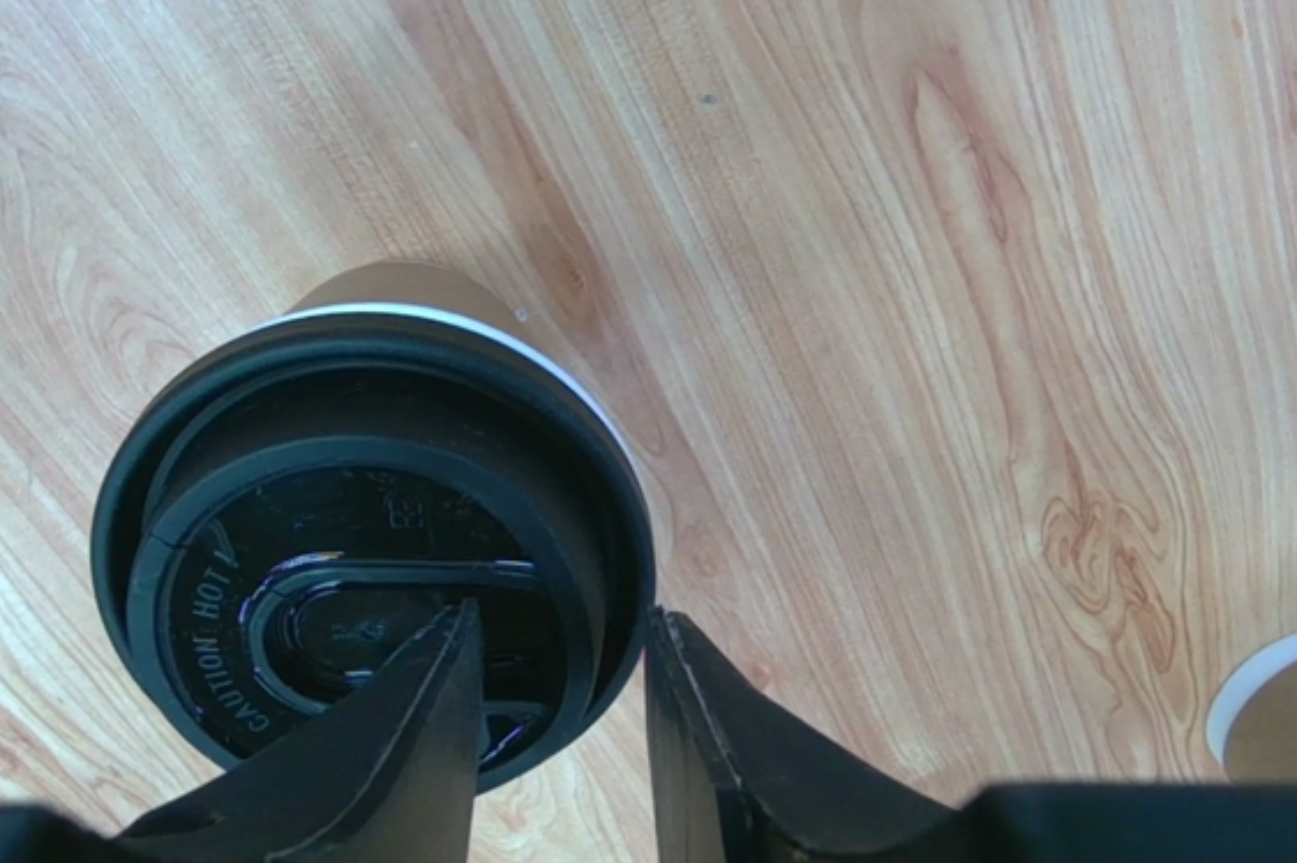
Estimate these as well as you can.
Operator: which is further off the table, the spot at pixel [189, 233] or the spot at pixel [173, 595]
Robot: the spot at pixel [173, 595]
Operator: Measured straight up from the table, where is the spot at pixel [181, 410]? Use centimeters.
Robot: approx. 10.1 centimetres
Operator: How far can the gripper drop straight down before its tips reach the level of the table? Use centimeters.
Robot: approx. 11.3 centimetres
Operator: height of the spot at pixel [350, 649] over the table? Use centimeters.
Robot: approx. 11.0 centimetres
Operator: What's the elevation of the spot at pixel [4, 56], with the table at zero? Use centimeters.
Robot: approx. 0.0 centimetres
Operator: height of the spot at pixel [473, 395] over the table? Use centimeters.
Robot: approx. 10.1 centimetres
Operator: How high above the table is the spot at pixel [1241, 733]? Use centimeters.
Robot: approx. 1.5 centimetres
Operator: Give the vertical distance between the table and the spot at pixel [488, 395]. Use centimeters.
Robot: approx. 10.0 centimetres
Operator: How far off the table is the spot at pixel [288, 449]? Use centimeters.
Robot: approx. 11.2 centimetres
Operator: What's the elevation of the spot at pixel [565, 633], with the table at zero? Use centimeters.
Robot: approx. 11.5 centimetres
